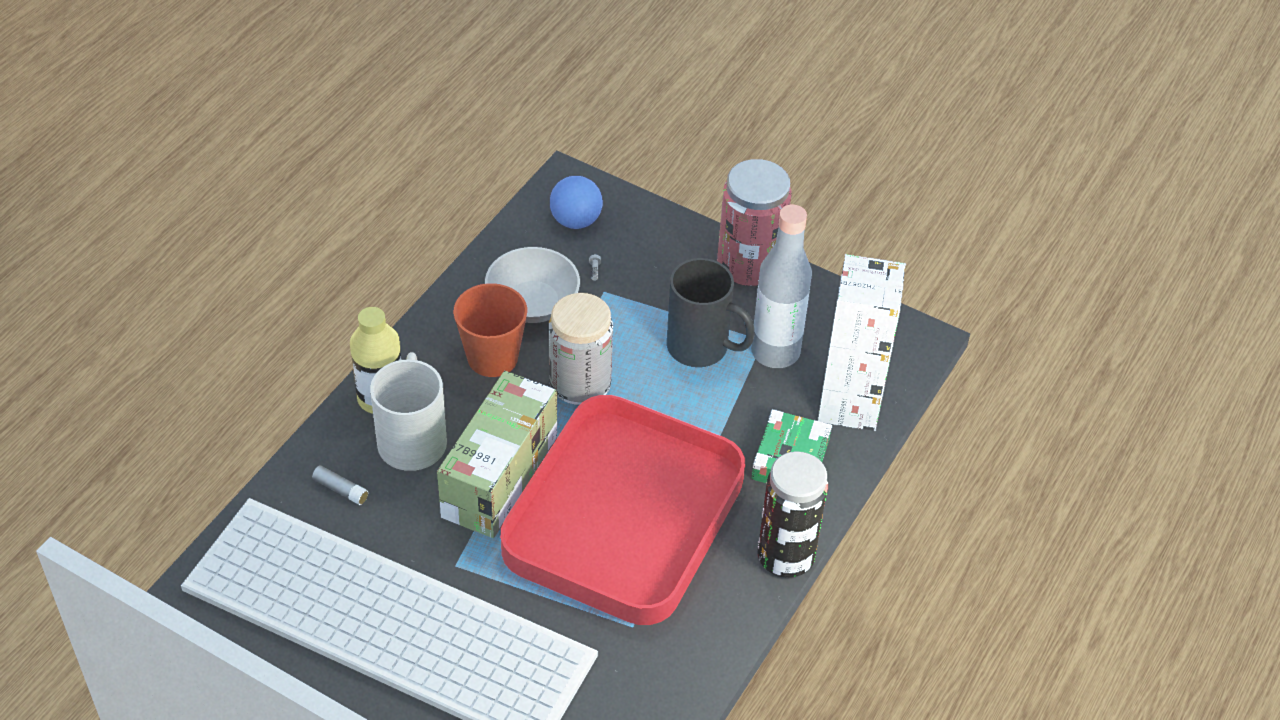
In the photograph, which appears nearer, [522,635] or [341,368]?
[522,635]

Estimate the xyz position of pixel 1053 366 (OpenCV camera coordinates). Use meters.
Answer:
(0.711, 0.011, 3.223)

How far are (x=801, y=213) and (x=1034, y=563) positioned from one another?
42.82 inches

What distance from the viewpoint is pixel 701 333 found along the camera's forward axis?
2195 millimetres

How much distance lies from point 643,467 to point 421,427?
0.847ft

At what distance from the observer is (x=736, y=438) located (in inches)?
85.62

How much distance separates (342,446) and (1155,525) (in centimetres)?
146.1

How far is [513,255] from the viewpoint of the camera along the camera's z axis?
2309 mm

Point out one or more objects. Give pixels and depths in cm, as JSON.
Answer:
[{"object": "bottle", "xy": [371, 351], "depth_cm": 210.4}, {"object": "keyboard", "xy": [388, 620], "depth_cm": 198.2}]

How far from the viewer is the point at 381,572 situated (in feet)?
6.629

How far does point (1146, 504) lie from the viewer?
3039 millimetres

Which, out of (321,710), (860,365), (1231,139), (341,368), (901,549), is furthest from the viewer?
(1231,139)

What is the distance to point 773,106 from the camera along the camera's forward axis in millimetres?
3632

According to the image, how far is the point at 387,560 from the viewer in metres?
2.034

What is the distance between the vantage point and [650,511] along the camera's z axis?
6.889ft

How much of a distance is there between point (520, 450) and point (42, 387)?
4.534 feet

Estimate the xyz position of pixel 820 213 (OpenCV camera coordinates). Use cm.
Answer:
(33.2, -26.9, 344.7)

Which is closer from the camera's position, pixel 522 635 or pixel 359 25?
pixel 522 635
